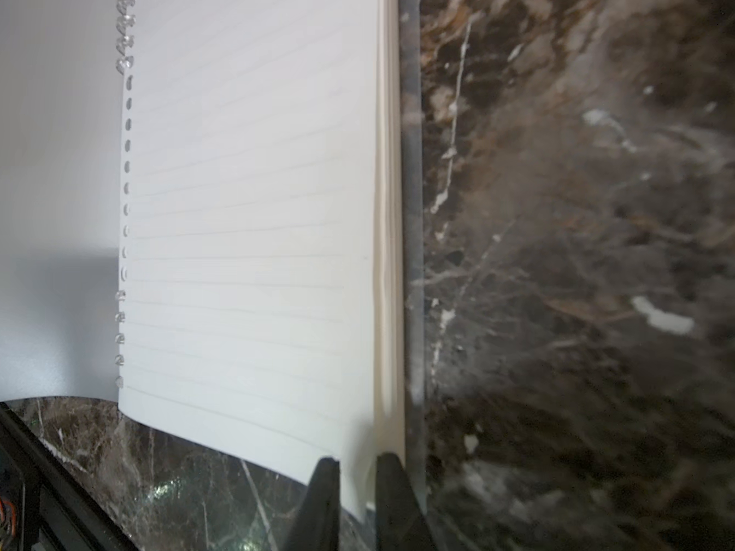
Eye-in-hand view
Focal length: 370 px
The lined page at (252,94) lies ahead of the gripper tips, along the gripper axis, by 8 centimeters.
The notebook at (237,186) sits 10 centimeters from the gripper's fingertips.
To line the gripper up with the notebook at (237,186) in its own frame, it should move 4 centimeters left and 5 centimeters up.
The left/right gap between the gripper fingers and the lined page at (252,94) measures 4 centimeters left.
